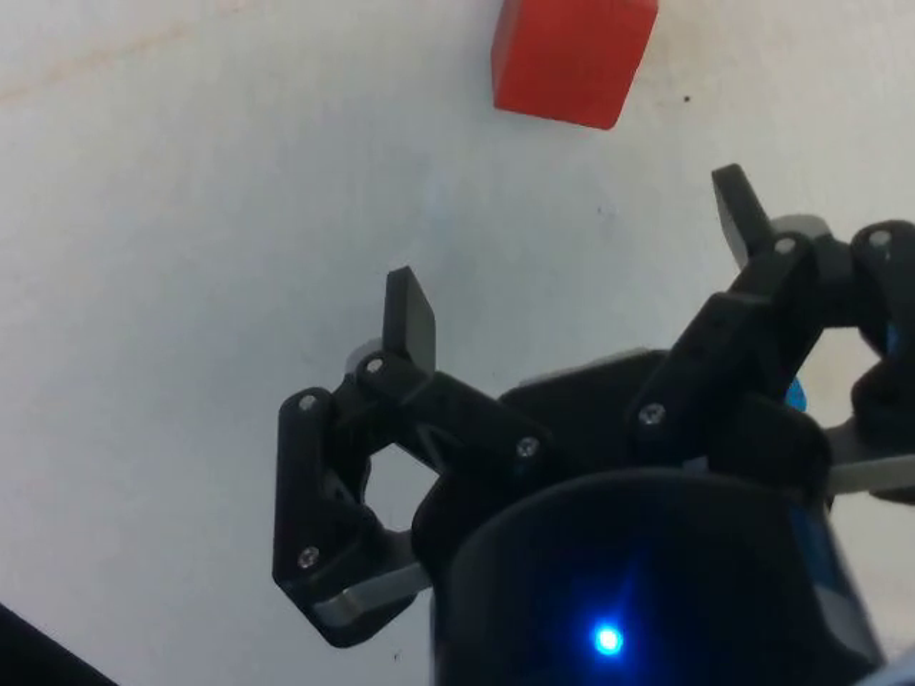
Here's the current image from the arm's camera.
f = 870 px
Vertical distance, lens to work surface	0.36 m
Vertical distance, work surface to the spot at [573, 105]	0.05 m
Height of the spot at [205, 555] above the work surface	0.00 m
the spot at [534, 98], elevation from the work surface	0.05 m
